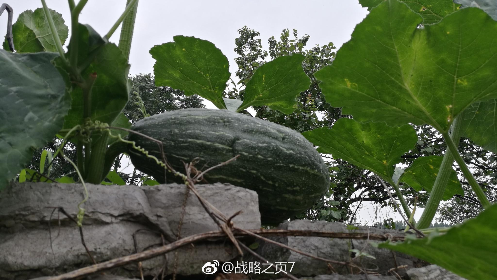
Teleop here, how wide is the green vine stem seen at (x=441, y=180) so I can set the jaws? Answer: That'd be about 17 millimetres.
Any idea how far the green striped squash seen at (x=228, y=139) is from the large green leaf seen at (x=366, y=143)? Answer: Approximately 231 millimetres.
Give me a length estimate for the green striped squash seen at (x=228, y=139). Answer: I make the green striped squash seen at (x=228, y=139) about 301 millimetres.
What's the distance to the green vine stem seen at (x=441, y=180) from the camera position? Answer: Its depth is about 791 millimetres.
